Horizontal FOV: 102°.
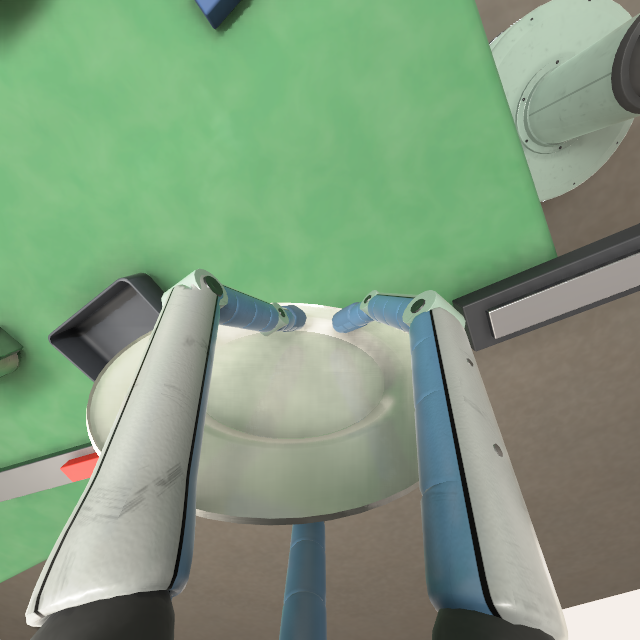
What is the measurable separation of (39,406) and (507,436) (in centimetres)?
179.2

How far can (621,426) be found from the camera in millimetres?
1331

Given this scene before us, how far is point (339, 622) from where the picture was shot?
2.087 metres

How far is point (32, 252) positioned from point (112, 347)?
0.423ft

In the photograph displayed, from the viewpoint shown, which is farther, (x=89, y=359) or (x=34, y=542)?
(x=34, y=542)

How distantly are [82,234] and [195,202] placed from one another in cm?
13.2

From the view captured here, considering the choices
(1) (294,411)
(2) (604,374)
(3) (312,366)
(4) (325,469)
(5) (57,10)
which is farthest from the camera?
(2) (604,374)

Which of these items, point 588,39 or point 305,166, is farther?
point 588,39

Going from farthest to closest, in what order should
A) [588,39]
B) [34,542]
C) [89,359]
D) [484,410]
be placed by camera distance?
[588,39] > [34,542] > [89,359] > [484,410]

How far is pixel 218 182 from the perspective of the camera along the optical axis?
0.255 meters

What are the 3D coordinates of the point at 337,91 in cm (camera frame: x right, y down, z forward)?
(1.6, -20.4, 22.8)

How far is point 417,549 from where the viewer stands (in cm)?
172.7

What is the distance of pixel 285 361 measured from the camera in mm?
140

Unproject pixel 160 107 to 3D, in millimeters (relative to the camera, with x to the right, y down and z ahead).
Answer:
(-146, -194, 234)

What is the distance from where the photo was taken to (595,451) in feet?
4.574

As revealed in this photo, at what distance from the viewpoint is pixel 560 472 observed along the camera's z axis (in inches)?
57.23

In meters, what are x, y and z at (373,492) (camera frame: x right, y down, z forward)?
(0.014, 0.044, 0.066)

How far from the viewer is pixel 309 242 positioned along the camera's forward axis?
275 millimetres

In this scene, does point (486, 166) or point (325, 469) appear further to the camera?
point (486, 166)

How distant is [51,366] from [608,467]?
2.384m

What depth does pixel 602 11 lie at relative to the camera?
0.576 m

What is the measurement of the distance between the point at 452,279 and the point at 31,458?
2.159ft

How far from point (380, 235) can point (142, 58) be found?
26.2 cm
